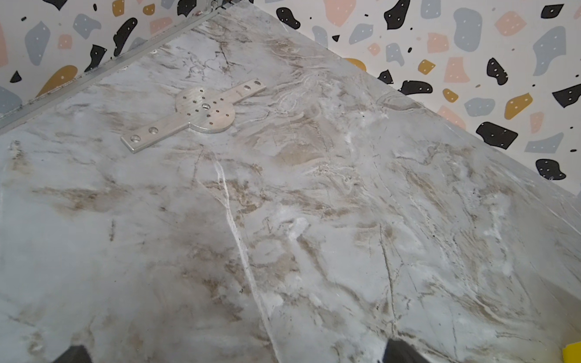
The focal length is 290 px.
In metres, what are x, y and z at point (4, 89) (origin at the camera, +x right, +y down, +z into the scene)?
(-0.288, -0.088, 0.254)

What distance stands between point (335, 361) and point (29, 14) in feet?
1.295

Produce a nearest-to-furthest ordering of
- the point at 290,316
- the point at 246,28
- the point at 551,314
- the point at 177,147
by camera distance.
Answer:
the point at 290,316 → the point at 177,147 → the point at 551,314 → the point at 246,28

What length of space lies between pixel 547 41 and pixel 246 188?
467 millimetres

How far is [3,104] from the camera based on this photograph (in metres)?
0.259

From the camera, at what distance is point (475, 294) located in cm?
32.1

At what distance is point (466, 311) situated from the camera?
0.303m

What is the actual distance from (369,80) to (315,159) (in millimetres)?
236

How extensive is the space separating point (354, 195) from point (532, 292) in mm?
209

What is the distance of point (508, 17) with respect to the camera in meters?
0.472

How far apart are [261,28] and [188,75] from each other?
0.639 ft

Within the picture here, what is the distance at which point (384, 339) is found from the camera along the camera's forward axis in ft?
0.813

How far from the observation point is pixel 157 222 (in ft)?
0.725

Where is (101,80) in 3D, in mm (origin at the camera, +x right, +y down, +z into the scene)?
(-199, -100, 283)

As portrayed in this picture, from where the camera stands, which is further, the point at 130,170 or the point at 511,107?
the point at 511,107

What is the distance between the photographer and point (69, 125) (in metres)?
0.237

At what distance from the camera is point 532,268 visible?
0.384 m

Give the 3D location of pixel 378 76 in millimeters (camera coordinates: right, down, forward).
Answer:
(147, -171, 563)

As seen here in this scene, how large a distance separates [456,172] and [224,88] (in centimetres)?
32.8

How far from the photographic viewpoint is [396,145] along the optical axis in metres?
0.427

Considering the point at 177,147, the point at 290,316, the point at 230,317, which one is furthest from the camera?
the point at 177,147

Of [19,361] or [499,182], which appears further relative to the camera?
[499,182]

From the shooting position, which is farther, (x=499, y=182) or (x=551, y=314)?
(x=499, y=182)
